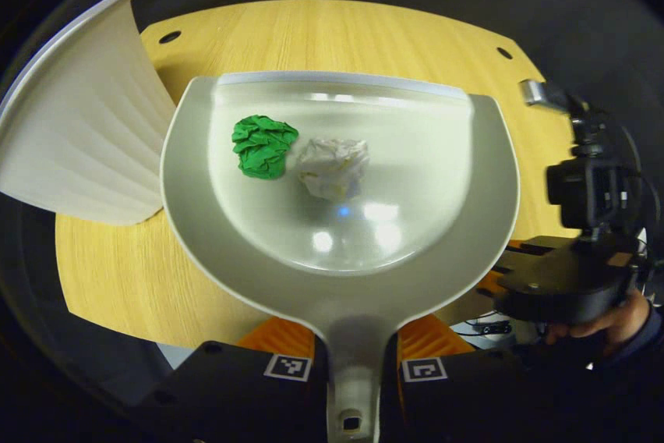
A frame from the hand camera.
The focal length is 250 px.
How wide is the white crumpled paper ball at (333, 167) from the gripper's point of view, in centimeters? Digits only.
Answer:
4.1
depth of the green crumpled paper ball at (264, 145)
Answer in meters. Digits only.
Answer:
0.139
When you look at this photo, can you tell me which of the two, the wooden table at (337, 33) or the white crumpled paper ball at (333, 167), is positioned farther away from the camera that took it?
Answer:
wooden table
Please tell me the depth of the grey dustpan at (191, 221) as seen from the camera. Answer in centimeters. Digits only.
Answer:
10.8
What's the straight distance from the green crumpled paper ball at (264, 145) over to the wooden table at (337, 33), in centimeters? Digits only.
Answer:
38.2
